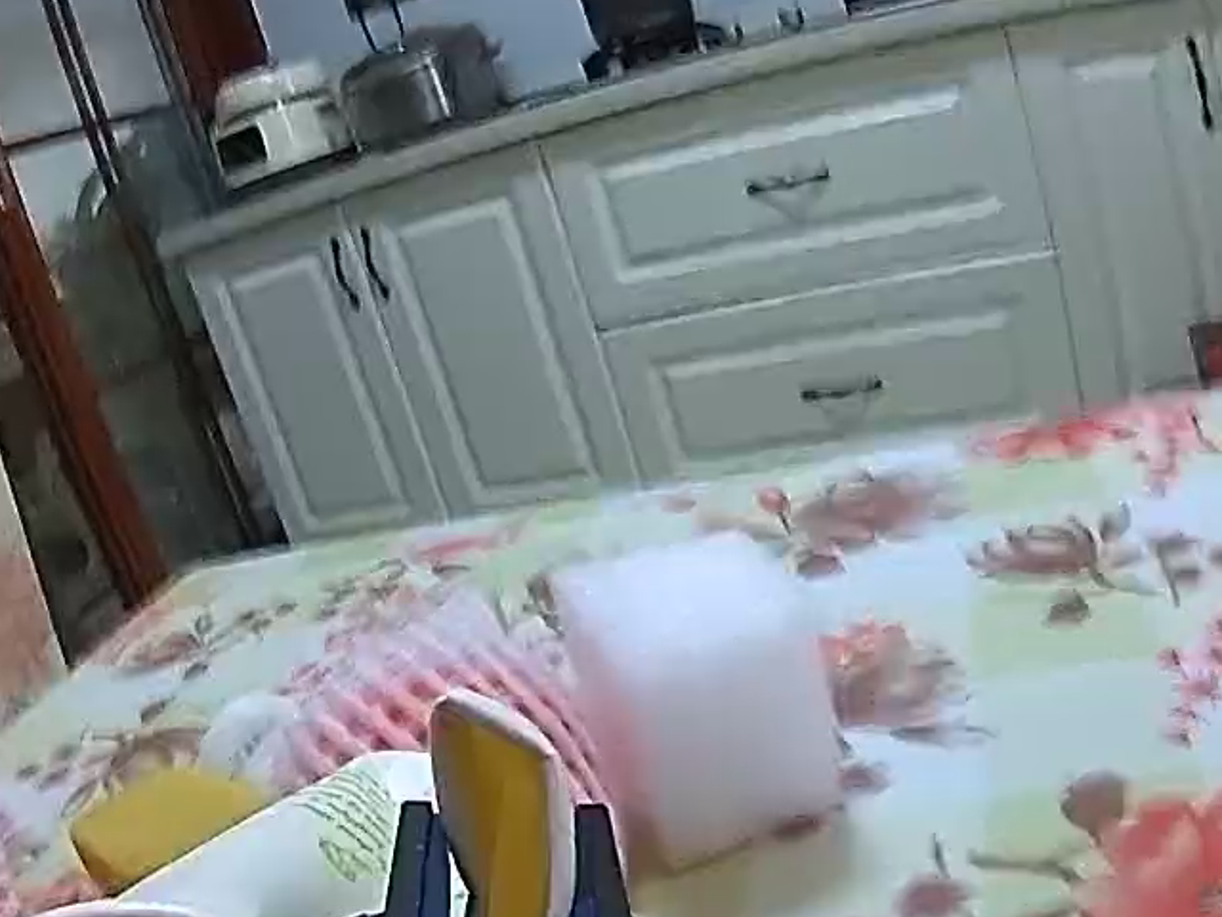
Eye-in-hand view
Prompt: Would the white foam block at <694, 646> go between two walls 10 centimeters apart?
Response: yep

